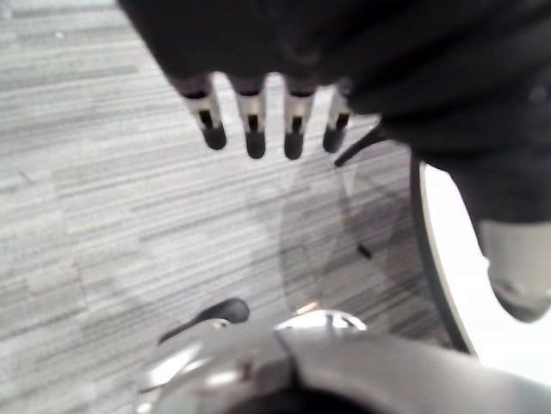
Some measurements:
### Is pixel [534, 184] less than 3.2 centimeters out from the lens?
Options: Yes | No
No

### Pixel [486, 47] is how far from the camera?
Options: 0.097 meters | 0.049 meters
0.049 meters

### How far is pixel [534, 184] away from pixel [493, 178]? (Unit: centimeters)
1.0 centimeters

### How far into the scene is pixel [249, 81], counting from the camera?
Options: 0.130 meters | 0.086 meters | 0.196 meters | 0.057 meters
0.086 meters

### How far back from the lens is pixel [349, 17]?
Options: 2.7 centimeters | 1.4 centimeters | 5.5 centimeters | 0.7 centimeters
5.5 centimeters

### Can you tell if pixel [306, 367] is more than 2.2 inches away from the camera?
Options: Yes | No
Yes

